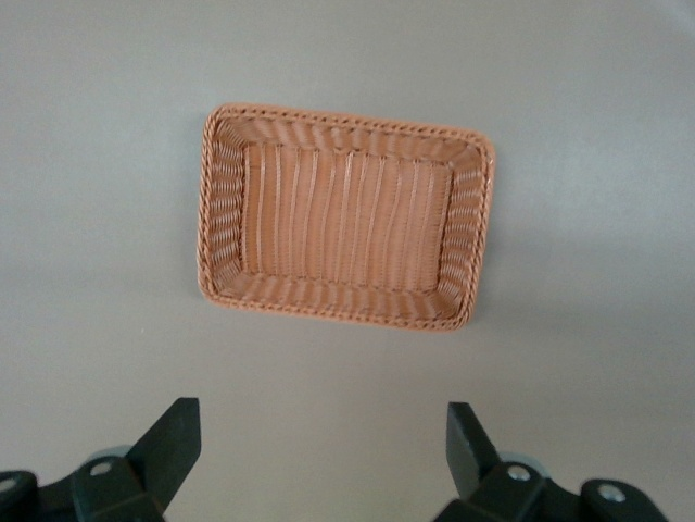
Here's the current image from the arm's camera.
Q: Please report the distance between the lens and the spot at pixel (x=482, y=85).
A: 535 mm
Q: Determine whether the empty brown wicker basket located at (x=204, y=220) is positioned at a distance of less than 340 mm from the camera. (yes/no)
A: no
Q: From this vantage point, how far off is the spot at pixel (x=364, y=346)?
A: 598 mm
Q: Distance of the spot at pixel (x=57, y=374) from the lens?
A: 613 mm
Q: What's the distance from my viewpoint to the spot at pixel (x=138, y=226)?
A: 574 mm
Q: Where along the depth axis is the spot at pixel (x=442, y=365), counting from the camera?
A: 601 mm
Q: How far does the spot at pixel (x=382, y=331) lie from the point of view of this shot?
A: 593 mm
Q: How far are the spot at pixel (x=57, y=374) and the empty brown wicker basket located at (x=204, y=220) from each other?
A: 348 mm
